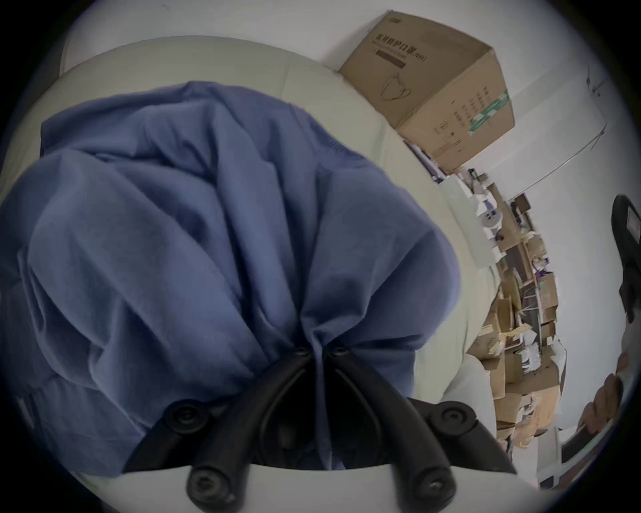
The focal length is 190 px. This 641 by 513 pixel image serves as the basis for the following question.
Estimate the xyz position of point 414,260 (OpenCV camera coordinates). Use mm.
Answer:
(64, 2, 120)

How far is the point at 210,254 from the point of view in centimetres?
9.5

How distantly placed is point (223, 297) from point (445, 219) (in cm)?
44.7

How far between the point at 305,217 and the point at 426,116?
63.5cm

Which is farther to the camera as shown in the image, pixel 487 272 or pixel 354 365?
pixel 487 272

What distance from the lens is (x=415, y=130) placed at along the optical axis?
1.644 feet

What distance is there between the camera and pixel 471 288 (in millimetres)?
316

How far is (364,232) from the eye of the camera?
0.412 ft

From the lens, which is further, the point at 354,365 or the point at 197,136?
the point at 197,136

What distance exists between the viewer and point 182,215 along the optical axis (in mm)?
91

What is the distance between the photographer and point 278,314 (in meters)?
0.11

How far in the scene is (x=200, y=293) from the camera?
0.08m

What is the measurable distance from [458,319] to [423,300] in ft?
0.66

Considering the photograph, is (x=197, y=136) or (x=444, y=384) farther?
(x=444, y=384)

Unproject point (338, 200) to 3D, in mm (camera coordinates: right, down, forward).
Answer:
(13, -43, 139)

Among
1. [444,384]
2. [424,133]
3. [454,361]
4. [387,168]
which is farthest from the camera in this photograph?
[424,133]

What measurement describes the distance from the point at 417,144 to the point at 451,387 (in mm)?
740

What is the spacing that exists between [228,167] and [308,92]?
0.33m

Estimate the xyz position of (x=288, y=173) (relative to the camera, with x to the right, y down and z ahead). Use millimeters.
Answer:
(-26, -67, 141)

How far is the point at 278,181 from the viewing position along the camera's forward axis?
0.459 feet

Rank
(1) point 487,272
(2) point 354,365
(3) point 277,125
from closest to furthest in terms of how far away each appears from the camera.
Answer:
(2) point 354,365 < (3) point 277,125 < (1) point 487,272

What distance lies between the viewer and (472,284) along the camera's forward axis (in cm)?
32.9

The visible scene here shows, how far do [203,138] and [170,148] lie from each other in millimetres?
28
